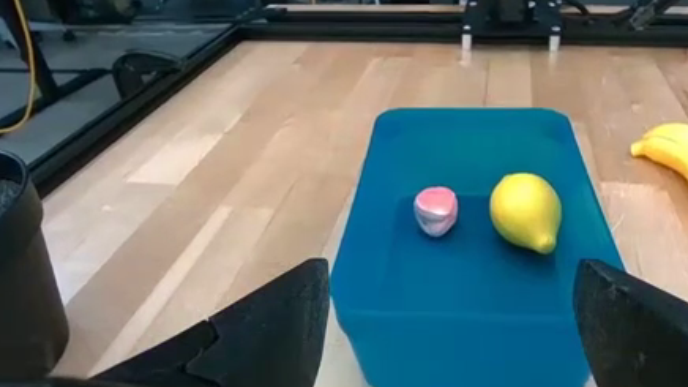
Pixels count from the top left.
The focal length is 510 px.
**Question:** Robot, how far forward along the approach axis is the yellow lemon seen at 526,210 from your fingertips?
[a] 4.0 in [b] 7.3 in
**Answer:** [b]

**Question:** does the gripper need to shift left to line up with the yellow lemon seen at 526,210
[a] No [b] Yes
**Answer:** [a]

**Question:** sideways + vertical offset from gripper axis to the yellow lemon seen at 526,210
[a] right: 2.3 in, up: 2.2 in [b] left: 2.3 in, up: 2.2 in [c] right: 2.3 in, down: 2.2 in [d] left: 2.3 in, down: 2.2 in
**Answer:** [c]

